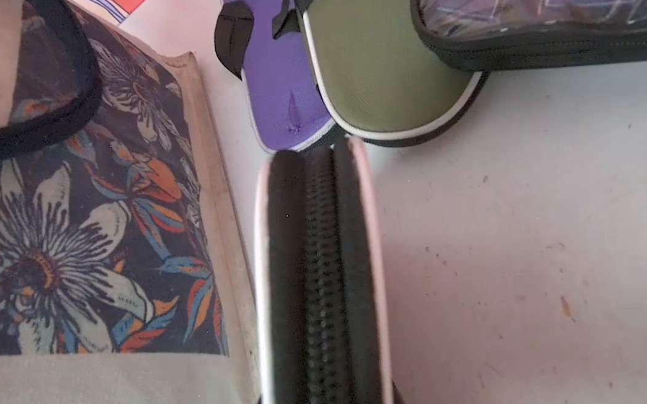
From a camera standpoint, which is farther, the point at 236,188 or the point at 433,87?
the point at 236,188

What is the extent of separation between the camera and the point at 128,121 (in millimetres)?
257

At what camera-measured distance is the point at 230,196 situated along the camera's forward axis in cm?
32.7

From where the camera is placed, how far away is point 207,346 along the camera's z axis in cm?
22.9

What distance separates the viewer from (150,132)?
0.889 feet

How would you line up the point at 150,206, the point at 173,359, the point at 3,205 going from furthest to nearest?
1. the point at 150,206
2. the point at 173,359
3. the point at 3,205

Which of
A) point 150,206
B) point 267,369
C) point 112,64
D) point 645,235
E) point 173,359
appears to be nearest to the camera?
point 267,369

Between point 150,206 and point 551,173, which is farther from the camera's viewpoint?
point 150,206

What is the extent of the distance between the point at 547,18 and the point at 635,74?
0.162 feet

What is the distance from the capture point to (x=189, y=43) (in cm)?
43.6

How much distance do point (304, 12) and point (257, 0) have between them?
10.5 centimetres

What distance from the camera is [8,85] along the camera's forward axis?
0.640ft

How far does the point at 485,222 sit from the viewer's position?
19.4 cm

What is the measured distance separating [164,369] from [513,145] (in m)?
0.196

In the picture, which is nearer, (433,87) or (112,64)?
(433,87)

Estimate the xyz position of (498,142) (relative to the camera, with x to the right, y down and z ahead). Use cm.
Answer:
(8.5, -2.8, 20.0)

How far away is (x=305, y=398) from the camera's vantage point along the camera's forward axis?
2.52 inches

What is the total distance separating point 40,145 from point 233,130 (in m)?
0.169

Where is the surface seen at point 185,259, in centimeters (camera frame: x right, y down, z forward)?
(-8.1, 3.1, 24.5)

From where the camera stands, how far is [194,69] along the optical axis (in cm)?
39.3

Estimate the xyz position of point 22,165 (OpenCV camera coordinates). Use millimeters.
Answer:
(-139, -16, 190)

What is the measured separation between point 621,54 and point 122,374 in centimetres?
24.5

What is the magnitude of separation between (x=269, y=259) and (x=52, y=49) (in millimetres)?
225
